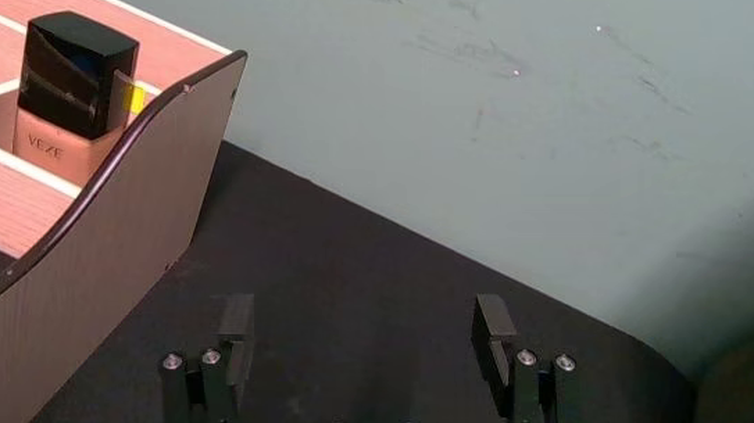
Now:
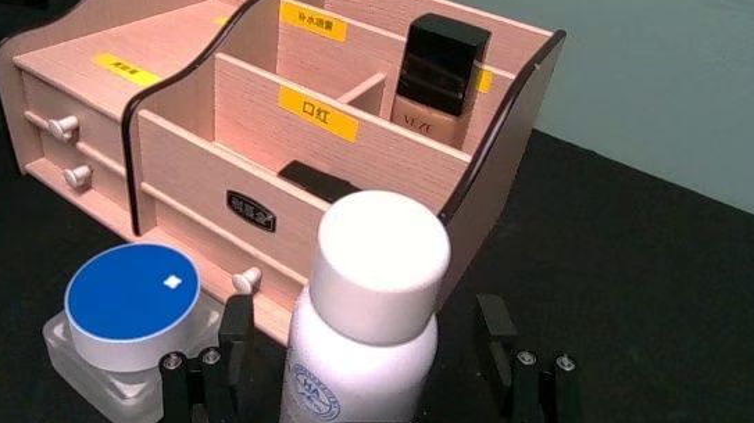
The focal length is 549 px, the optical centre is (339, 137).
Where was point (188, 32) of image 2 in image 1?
out of view
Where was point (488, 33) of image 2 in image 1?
[134, 43]
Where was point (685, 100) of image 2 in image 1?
[389, 133]
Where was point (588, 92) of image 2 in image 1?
[305, 119]
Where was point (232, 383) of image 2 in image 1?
on the gripper
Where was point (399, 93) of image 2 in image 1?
[21, 106]
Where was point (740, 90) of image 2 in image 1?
[433, 127]
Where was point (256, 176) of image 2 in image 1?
out of view
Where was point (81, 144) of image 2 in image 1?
out of view
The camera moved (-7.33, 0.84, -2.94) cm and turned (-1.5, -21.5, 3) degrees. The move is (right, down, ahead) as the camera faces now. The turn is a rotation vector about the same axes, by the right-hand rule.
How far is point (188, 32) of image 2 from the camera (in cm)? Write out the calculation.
In image 1: out of view, so can't triangulate
Estimated depth ≈ 38.7 cm
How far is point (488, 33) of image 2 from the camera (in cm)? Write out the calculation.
In image 1: (134, 43)
Lens distortion: small
Without the rotation = (134, 43) rotated by (1.5, 21.5, -3) degrees = (344, 40)
Parallax in x = 344 - 488 = -144 px
Pixels from centre = 344 - 339 = 5 px
Depth = (focal length * move right - pixels from centre * move ahead) / parallax = (549 * (-7.33) - 5 * (-2.94)) / (-144) = (-4024.17 - (-14.7)) / (-144) = -4009.47 / (-144) = 27.8 cm
